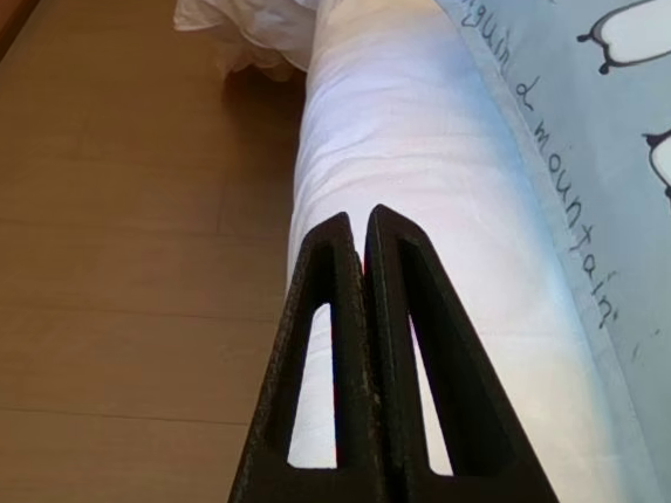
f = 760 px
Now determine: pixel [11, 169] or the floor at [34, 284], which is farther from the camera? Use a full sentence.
In terms of distance to the camera, between pixel [11, 169] and the floor at [34, 284] the larger belongs to pixel [11, 169].
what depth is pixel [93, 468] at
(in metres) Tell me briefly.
The camera sees pixel [93, 468] at a depth of 0.996 metres.
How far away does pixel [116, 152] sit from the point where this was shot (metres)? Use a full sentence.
From the viewpoint of this photo, pixel [116, 152] is 1.515 metres away.
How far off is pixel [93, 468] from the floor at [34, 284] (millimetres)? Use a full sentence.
The real-world distance between the floor at [34, 284] and pixel [93, 468] is approximately 373 millimetres.
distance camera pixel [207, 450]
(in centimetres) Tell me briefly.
The range from the camera to pixel [207, 450] is 103.7 centimetres.
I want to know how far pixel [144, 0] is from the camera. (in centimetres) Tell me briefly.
The z-distance from the camera to pixel [144, 0] is 203.2 centimetres.
